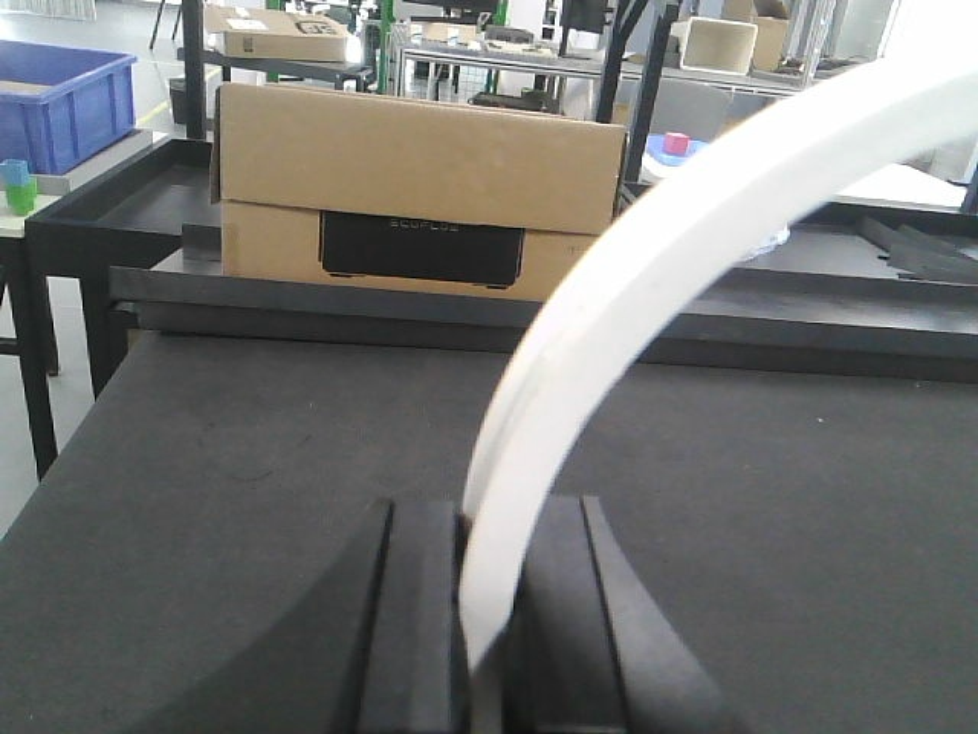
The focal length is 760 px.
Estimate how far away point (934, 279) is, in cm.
154.8
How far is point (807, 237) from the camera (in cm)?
181.7
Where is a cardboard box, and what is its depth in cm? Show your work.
Location: (395, 194)
Edge pixels: (221, 177), (612, 213)
Span in pixels = sqrt((612 - 221)^2 + (213 - 177)^2) = 393 px
True span ≈ 45.0 cm
Depth = focal length * true span / span in pixels = 760 * 45.0 / 393 = 87.0 cm
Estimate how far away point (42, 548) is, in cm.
58.9
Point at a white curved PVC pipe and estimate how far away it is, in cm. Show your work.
Location: (813, 144)
Edge pixels: (470, 530), (900, 63)
Span in pixels = sqrt((900 - 470)^2 + (530 - 63)^2) = 635 px
True span ≈ 6.9 cm
Depth = focal length * true span / span in pixels = 760 * 6.9 / 635 = 8.3 cm
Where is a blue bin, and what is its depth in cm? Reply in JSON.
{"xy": [66, 98], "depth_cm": 133.7}
